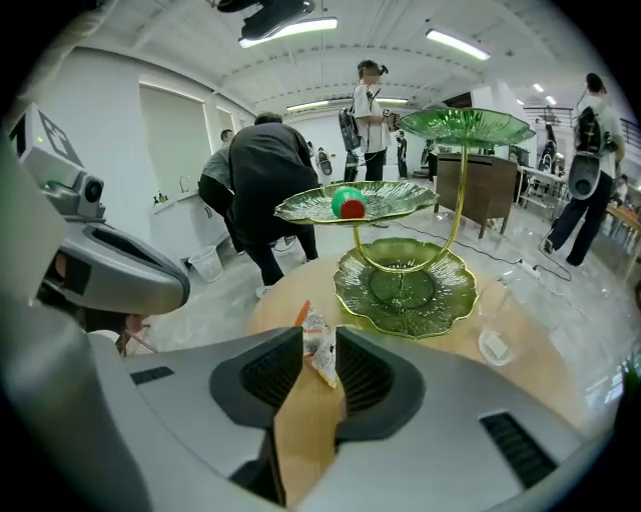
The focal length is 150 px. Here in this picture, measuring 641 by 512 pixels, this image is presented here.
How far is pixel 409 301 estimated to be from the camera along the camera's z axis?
0.729 ft

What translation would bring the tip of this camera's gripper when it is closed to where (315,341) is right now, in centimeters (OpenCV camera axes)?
(0.2, 5.3, 6.3)

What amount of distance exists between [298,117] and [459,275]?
18.310ft

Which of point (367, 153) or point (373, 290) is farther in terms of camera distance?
point (367, 153)

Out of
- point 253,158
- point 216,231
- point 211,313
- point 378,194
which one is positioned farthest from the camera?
point 216,231

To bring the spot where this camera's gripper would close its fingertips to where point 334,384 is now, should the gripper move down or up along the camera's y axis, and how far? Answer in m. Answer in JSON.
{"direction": "down", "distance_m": 0.102}

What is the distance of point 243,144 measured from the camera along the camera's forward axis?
509 millimetres

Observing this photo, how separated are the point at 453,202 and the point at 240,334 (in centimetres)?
221.5

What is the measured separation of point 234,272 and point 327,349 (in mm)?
1369

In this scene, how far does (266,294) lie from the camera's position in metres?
0.309

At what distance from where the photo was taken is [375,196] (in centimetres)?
21.8

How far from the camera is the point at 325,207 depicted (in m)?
0.221

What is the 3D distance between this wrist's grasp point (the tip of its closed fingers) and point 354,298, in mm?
135

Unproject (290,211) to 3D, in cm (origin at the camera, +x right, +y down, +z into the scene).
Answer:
(-3.7, -5.7, 18.9)

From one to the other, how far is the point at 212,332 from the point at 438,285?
1.103m

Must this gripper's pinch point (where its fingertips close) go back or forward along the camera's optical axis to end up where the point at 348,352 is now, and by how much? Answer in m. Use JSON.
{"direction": "back", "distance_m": 0.023}

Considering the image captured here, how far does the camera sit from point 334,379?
5.86 inches

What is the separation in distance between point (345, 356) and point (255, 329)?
0.208 meters

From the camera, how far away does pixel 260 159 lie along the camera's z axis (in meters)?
0.515

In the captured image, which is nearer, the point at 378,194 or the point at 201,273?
the point at 378,194

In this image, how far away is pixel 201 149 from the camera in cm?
190.0

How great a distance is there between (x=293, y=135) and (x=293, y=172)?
279mm

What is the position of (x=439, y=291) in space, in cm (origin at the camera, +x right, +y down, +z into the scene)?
(20.0, 6.1, 21.0)

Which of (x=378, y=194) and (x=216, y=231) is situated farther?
(x=216, y=231)

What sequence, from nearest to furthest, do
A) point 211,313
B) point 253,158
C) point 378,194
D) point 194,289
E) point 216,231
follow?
point 378,194 → point 253,158 → point 211,313 → point 194,289 → point 216,231

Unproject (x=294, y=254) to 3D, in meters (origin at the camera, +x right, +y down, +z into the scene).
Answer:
(-0.231, -0.006, 1.384)

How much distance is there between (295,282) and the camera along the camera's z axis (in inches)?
12.90
